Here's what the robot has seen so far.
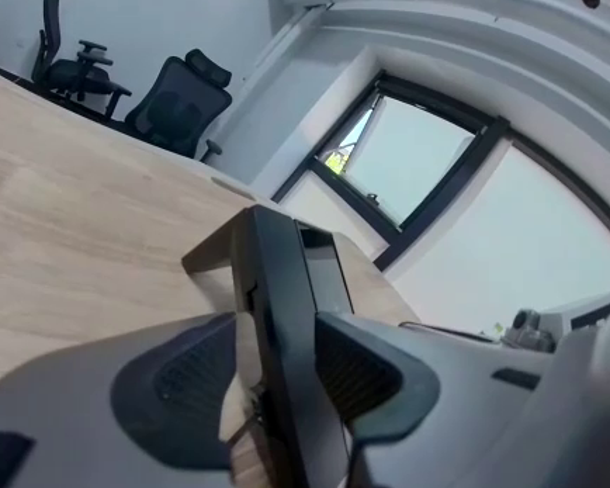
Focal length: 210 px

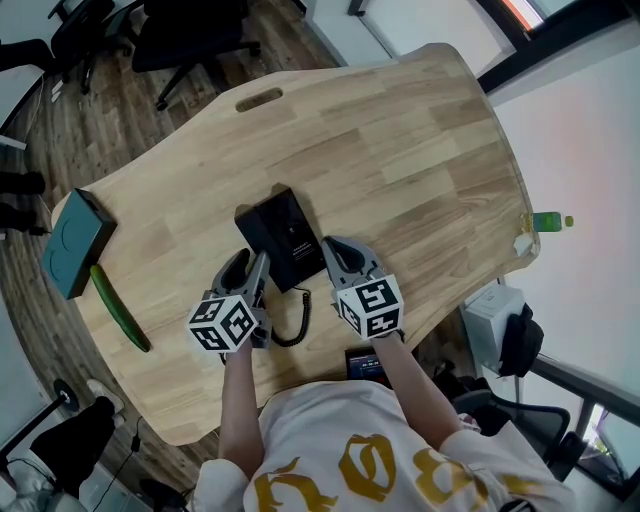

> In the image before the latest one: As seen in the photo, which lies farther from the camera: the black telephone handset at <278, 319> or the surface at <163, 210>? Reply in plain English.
The surface at <163, 210> sits farther back.
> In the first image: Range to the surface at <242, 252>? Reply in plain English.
Its depth is about 129 mm.
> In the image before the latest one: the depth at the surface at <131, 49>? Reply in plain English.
About 879 mm.
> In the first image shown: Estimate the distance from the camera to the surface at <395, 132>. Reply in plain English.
1310 mm, roughly.
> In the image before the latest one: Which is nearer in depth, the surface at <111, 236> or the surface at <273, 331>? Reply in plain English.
The surface at <273, 331>.
